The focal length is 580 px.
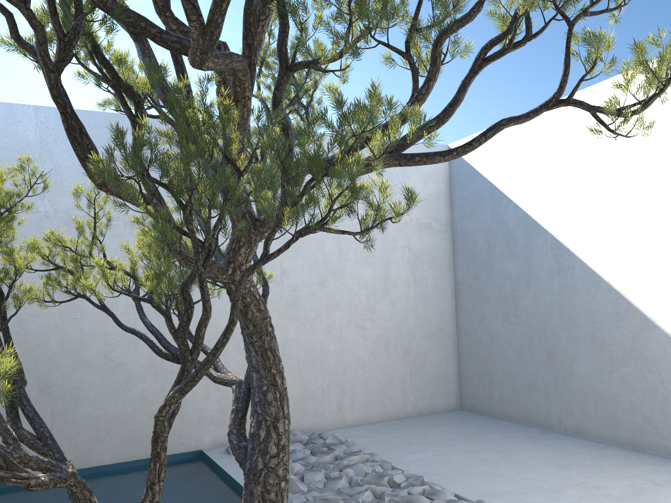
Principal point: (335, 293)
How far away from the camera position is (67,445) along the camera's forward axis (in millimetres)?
4369

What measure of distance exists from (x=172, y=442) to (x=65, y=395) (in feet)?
2.97

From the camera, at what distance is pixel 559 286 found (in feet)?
15.8

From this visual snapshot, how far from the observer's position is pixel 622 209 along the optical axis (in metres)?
4.27

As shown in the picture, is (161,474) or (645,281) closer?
(161,474)

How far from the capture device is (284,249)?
52.9 inches

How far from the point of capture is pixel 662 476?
3.63 metres

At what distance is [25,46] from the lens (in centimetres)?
154

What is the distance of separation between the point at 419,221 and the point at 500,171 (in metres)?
0.93

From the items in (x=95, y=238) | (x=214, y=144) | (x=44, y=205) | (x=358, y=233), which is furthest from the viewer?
(x=44, y=205)

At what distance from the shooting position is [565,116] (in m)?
4.70

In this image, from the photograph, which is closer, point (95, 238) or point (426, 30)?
point (426, 30)

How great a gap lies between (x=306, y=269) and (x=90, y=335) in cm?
191

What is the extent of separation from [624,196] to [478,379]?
2.28 meters

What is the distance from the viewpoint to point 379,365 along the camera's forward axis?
5606 millimetres

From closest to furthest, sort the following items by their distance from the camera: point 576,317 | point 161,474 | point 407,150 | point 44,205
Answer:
point 161,474, point 44,205, point 576,317, point 407,150

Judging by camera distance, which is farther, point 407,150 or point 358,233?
point 407,150

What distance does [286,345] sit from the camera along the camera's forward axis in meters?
5.18

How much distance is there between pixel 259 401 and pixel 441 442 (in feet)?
9.96

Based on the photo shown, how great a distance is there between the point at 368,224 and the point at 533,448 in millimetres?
3656

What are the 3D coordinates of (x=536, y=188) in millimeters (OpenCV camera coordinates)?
(1731, -907, 4994)

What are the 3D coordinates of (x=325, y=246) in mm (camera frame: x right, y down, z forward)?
(-88, -436, 5384)

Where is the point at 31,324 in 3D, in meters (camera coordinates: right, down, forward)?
(-2.25, 0.23, 4.28)
